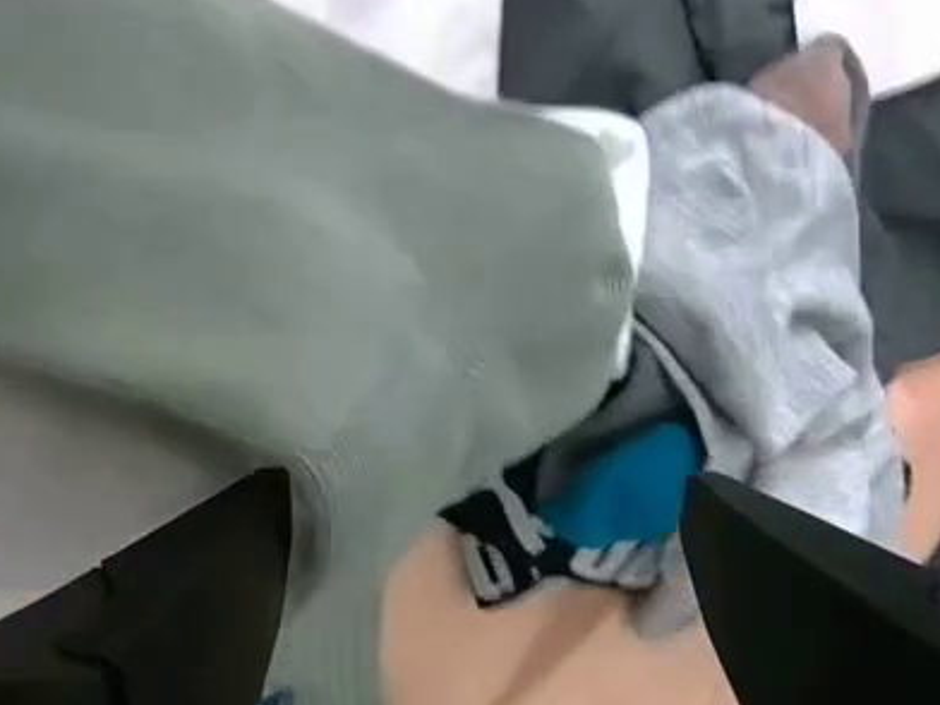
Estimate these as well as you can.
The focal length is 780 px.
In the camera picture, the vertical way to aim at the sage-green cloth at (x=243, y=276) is up.
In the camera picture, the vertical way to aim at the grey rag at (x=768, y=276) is up.
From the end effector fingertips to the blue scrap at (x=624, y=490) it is 8.8 cm.
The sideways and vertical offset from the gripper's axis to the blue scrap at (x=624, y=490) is 4.1 cm to the right and 3.4 cm down.
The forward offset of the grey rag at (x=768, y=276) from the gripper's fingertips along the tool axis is 9.7 cm.
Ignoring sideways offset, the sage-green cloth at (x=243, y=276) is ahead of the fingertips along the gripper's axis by 4.9 cm.
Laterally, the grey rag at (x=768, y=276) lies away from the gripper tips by 8.0 cm to the right.
